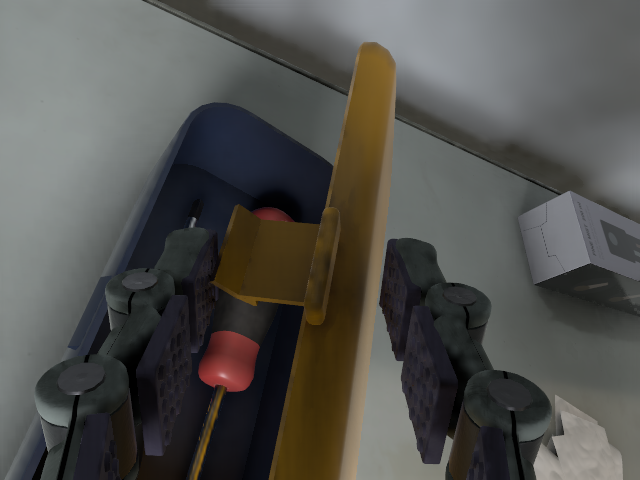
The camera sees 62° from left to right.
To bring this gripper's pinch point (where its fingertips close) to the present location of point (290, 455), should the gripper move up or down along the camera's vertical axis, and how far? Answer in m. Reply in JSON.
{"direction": "down", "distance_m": 0.034}

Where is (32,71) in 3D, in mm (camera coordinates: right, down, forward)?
(-156, -91, 286)

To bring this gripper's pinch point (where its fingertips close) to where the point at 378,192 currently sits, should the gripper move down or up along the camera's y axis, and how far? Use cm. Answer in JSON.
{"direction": "up", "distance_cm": 3.2}

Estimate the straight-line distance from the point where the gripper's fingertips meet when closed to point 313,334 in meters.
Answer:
0.010

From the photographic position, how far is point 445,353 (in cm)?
10.5

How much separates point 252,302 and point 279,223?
1.01 inches

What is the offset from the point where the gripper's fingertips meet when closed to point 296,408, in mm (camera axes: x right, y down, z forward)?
(-1, 25, -10)

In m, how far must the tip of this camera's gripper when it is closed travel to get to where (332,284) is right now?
0.013

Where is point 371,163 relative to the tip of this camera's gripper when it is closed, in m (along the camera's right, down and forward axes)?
(0.023, -0.042, 0.040)

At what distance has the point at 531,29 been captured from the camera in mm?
550

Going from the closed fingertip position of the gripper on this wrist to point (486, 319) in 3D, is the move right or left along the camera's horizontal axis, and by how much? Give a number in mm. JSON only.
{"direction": "right", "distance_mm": 43}

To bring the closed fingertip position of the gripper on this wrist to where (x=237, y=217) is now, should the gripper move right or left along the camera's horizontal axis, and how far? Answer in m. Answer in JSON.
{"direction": "left", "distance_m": 0.018}

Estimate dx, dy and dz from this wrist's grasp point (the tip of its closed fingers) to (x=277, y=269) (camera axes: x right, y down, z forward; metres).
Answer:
(-0.007, -0.008, 0.008)

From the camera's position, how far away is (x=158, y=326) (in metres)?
0.107

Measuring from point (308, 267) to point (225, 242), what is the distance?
2.4cm

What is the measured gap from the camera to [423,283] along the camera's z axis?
0.128 metres

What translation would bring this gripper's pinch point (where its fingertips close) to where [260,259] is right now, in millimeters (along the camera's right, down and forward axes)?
(-12, -10, 10)

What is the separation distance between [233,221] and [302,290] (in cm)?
2.8

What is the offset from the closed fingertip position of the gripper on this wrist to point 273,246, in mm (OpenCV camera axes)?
(-8, -14, 13)

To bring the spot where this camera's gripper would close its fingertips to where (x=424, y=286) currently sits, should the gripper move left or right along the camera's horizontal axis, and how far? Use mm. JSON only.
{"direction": "right", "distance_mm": 30}
